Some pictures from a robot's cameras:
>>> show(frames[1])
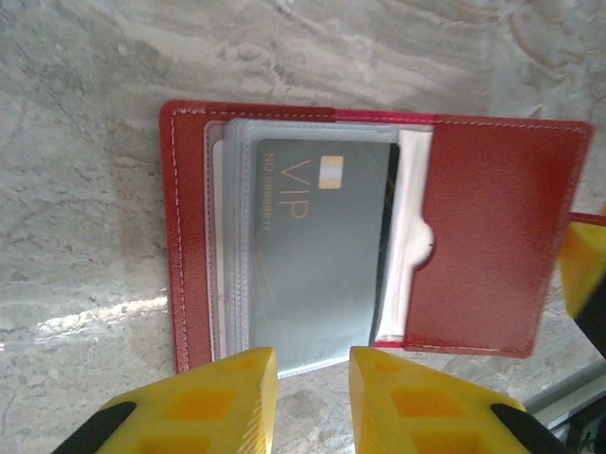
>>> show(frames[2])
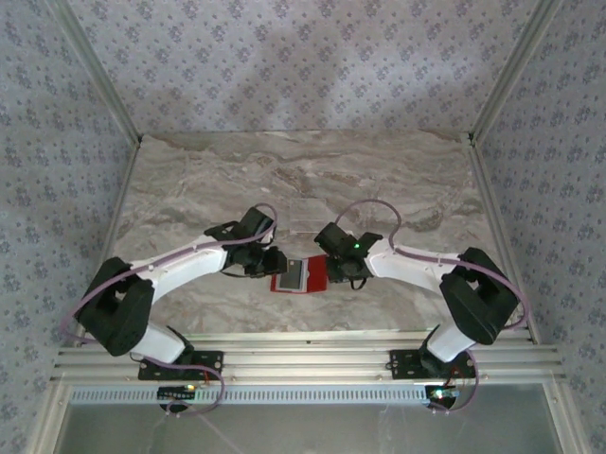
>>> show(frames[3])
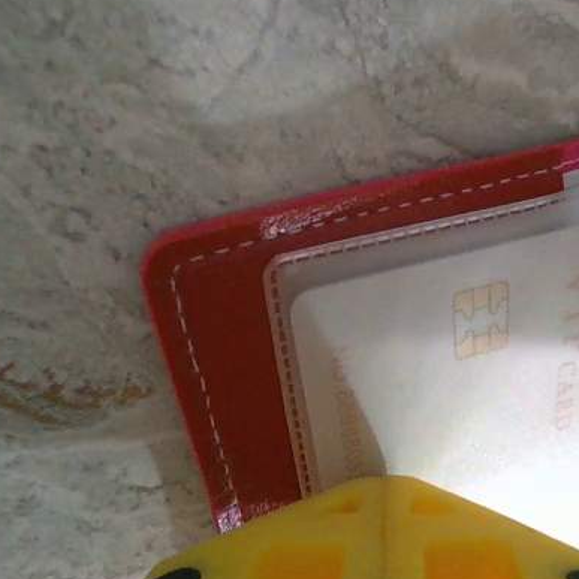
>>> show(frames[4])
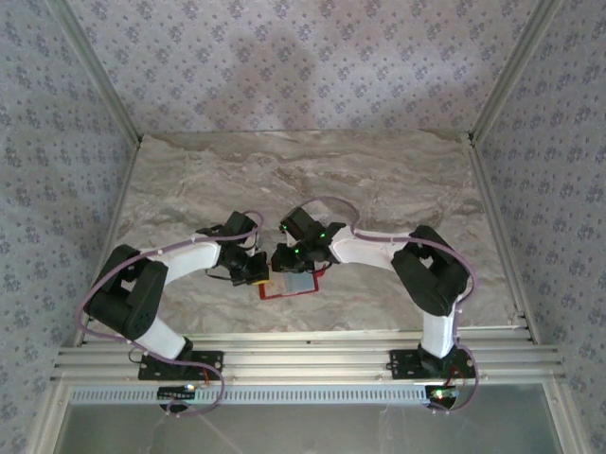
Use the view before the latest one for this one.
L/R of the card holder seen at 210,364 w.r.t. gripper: left
